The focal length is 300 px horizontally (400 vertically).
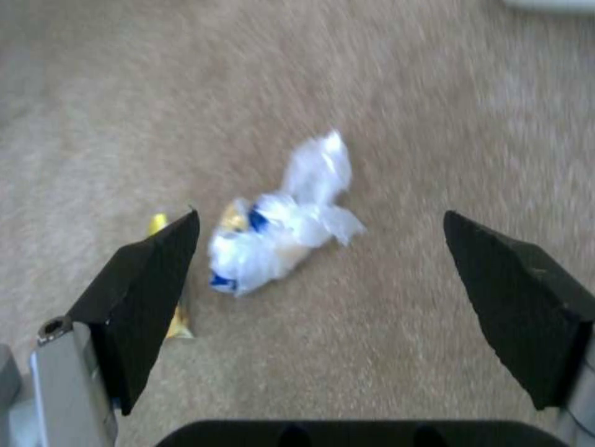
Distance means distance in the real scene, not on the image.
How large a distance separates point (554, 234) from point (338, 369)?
0.168m

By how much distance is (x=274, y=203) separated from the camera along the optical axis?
8.86 inches

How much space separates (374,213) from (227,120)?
0.566 feet

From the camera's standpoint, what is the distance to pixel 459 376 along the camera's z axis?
0.204 metres

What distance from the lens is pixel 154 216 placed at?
31.6cm

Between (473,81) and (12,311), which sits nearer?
(473,81)

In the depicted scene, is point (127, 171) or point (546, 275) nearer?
point (546, 275)

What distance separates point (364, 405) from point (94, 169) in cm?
36.4

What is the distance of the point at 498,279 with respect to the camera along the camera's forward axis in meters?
0.091

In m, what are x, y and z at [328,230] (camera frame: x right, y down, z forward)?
(0.024, 0.005, 0.239)

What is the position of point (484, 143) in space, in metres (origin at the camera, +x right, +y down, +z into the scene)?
(0.147, -0.046, 0.235)

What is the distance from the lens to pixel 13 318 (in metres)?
0.346

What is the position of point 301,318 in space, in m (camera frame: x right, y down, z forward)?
(0.003, 0.059, 0.246)

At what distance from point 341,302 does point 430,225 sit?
0.082m

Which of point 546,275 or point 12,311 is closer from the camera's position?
point 546,275

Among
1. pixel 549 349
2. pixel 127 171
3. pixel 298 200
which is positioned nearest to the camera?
pixel 549 349

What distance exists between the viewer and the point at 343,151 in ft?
0.755

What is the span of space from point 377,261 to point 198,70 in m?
0.265

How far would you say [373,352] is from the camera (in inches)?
8.81

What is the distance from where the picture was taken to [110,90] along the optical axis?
1.294 ft

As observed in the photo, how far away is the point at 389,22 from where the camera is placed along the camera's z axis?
289 millimetres

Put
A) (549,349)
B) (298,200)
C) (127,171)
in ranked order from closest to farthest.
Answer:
(549,349) < (298,200) < (127,171)

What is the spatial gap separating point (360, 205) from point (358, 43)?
12.7cm
